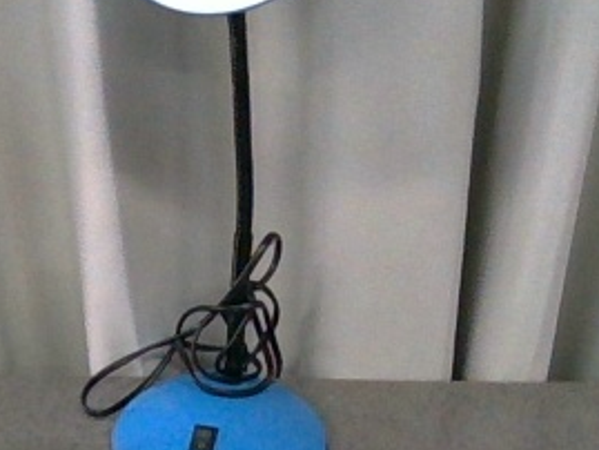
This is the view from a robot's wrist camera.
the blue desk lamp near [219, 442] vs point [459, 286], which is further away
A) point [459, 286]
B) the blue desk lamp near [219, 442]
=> A
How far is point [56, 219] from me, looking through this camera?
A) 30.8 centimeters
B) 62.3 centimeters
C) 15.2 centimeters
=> B
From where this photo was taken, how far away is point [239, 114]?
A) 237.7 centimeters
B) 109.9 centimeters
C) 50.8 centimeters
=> C
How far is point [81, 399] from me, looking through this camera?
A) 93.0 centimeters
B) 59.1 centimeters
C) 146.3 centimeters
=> B
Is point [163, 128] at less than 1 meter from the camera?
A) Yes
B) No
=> A
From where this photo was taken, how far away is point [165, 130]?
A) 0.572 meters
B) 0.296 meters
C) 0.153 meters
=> A
